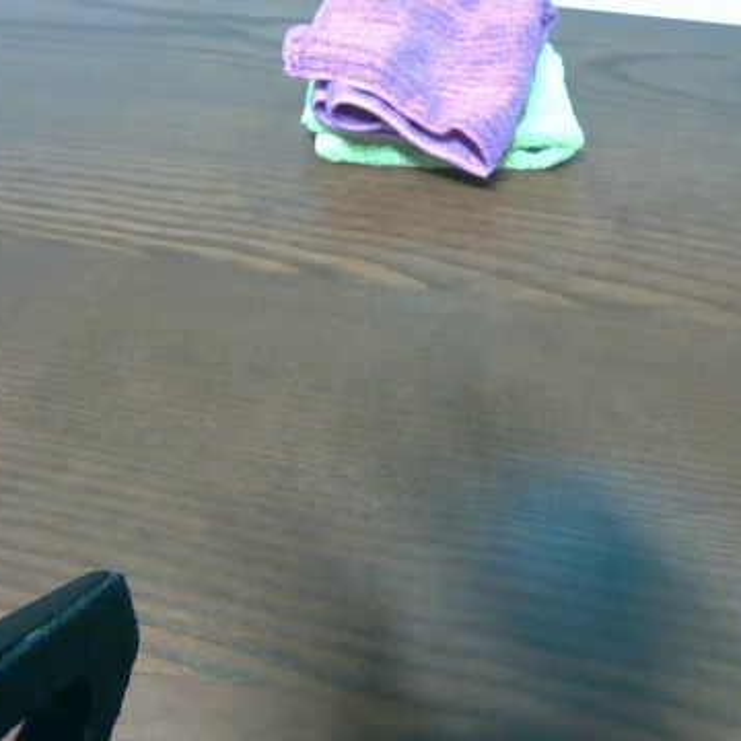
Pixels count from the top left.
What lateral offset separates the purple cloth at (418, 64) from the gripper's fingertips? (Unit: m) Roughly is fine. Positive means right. -0.01
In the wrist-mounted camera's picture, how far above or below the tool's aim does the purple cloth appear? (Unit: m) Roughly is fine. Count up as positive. 0.06
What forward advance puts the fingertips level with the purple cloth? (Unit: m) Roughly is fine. 0.32
